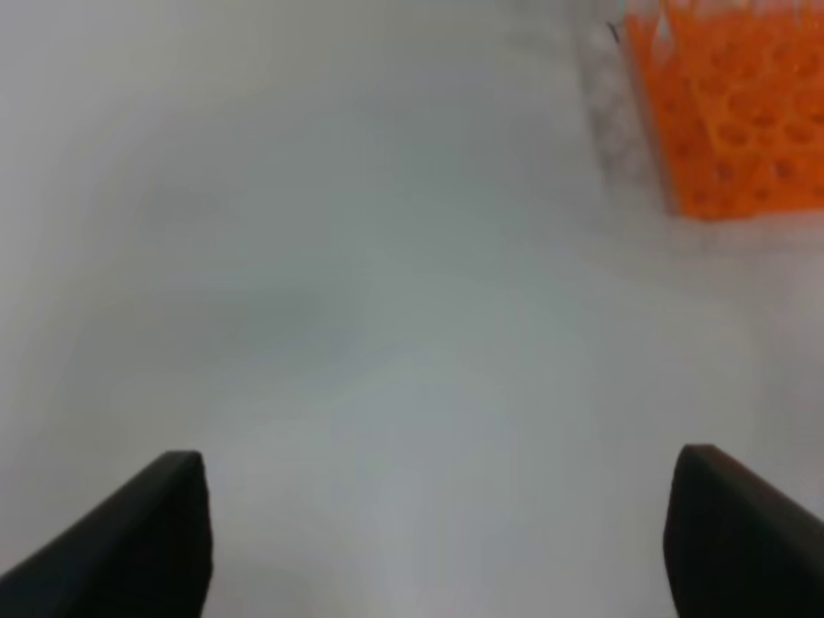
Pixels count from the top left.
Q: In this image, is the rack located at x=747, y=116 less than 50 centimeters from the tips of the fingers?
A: Yep.
